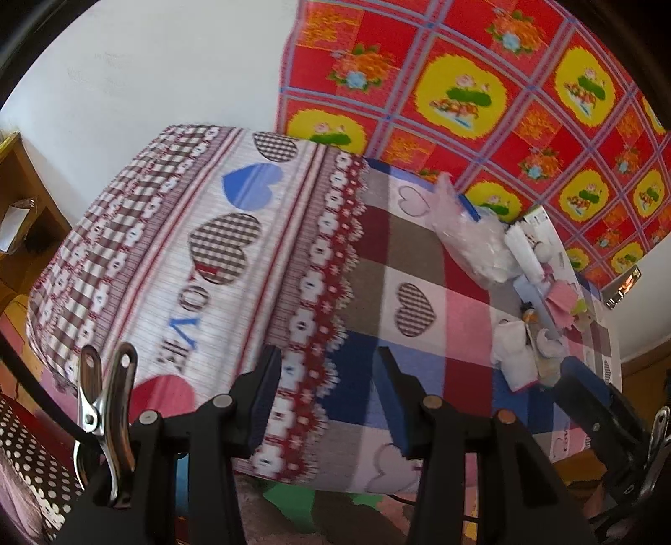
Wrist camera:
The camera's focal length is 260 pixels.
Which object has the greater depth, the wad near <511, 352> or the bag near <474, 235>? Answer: the bag
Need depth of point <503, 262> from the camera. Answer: 27.9 centimetres
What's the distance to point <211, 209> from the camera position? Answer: 25.2 centimetres
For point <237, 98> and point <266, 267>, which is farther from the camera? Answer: point <237, 98>
